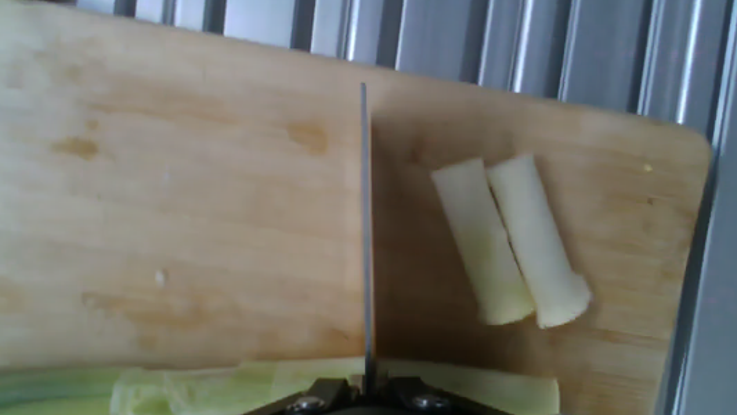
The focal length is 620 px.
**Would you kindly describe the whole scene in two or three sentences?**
A light wooden cutting board rests on a ridged, grey metallic surface. A thin blade seen edge-on points away from the camera over the middle of the board, with two short pale vegetable pieces lying to its right. A longer pale green stalk lies along the bottom of the view, partly behind the dark gripper.

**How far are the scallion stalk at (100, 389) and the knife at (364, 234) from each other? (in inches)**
Approximately 4.0 inches

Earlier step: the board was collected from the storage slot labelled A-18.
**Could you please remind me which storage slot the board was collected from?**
Slot A-18

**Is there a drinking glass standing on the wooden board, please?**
No, there is no drinking glass on the board.

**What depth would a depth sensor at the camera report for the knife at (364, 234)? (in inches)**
Approximately 8.5 inches

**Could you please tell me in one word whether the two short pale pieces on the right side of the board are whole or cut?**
Cut

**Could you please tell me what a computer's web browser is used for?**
A web browser is used to find and view pages on the internet.

